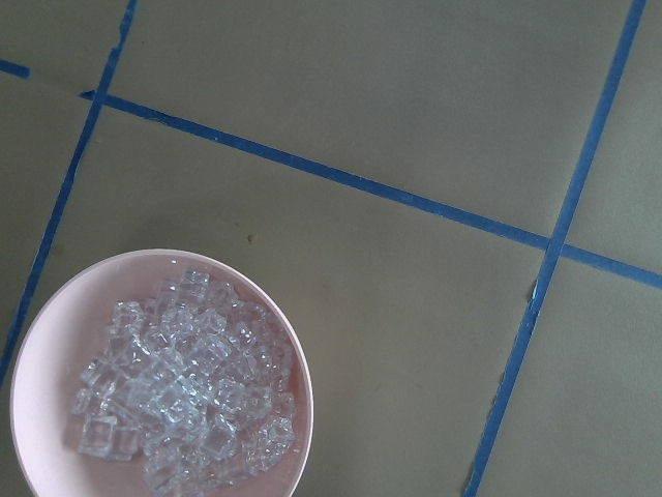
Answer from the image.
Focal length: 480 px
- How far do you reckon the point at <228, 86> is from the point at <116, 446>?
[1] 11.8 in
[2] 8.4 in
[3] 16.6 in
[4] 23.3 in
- [1] 11.8 in
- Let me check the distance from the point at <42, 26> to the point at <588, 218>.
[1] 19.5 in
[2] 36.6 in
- [1] 19.5 in
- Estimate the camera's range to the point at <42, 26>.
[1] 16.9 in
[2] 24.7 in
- [1] 16.9 in
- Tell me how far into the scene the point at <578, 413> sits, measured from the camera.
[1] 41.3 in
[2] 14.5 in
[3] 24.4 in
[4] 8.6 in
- [2] 14.5 in
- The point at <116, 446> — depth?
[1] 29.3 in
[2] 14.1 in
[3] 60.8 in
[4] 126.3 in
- [2] 14.1 in
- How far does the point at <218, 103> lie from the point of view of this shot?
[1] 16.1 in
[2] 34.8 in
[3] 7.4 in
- [1] 16.1 in
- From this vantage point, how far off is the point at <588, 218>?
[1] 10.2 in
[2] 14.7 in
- [2] 14.7 in
